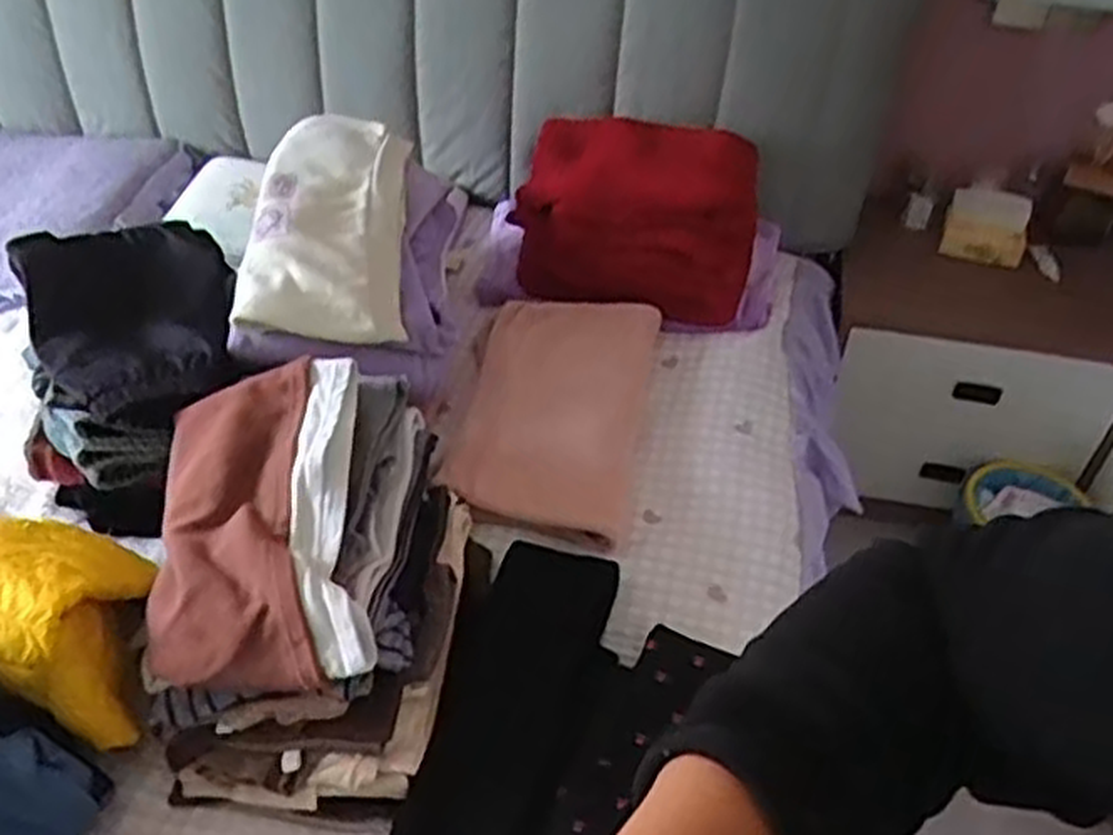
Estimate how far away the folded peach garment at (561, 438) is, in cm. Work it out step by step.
Edges: (547, 301), (547, 533)
Real size ≈ 30.0 cm
Size in the image = 533 − 301 = 232 px
Focal length ≈ 950 px
Depth = focal length × real size / size in the image = 950 × 30.0 / 232 = 122.8 cm
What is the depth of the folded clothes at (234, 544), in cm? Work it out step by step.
Edges: (224, 388), (234, 691)
Real size ≈ 29.5 cm
Size in the image = √((234 − 224)² + (691 − 388)²) = 303 px
Depth = focal length × real size / size in the image = 950 × 29.5 / 303 = 92.5 cm
